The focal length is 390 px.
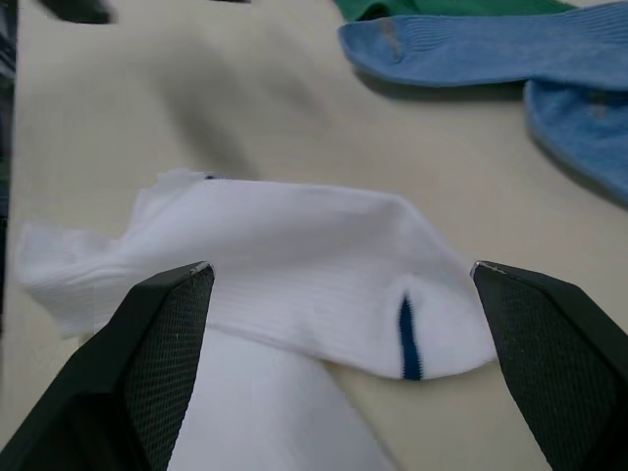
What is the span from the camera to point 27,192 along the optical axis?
268mm

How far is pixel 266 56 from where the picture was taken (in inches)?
11.80

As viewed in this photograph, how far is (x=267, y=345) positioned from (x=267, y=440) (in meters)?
0.04

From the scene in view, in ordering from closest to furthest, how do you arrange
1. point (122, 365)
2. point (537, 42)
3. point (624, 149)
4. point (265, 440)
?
point (122, 365)
point (265, 440)
point (624, 149)
point (537, 42)

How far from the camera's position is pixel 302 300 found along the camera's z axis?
6.73 inches

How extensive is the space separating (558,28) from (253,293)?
0.24 metres

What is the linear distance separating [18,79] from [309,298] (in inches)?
14.97

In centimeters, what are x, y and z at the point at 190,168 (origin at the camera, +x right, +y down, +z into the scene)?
(-7.7, -4.1, 24.4)

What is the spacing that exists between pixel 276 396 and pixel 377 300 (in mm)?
58

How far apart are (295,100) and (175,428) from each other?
0.752 ft

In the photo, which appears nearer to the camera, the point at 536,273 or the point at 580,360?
the point at 580,360

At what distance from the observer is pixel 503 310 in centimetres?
8.8

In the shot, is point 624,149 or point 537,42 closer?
point 624,149

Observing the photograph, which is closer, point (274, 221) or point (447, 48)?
point (274, 221)

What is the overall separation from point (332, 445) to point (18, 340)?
0.566 feet

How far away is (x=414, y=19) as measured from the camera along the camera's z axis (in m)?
0.27

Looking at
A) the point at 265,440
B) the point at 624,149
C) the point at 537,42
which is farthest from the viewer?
the point at 537,42

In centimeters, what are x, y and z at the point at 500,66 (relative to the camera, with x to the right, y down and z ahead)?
(11.0, -9.7, 22.2)

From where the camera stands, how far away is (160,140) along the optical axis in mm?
267

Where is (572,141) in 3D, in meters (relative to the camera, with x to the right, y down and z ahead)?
(0.130, -0.046, 0.191)

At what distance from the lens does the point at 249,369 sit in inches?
6.39

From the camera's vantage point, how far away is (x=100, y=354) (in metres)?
0.06

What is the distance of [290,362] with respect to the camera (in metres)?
0.16
